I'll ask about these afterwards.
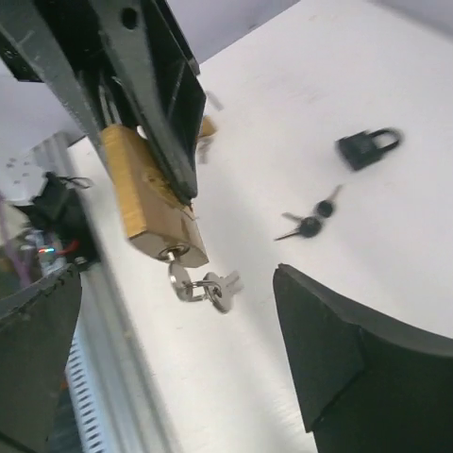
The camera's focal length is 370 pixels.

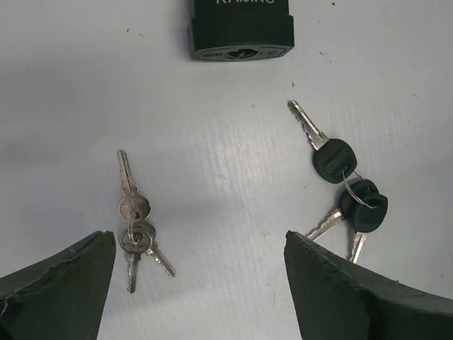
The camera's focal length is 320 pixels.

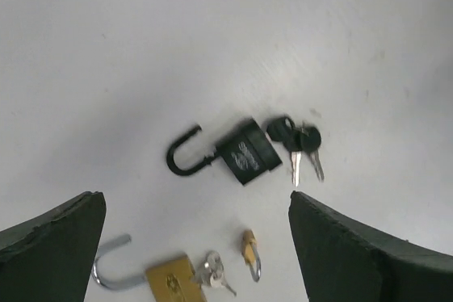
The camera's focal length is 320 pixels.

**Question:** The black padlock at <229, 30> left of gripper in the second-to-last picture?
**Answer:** No

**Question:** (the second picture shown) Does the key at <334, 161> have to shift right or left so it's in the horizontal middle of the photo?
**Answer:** Left

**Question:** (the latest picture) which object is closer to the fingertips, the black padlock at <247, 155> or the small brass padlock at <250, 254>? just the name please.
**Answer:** The black padlock

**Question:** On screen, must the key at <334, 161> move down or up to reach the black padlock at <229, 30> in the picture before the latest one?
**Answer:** Up

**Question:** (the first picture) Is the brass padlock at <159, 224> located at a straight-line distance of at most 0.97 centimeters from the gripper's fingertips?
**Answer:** No

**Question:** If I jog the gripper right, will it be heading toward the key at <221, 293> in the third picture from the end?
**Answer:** Yes

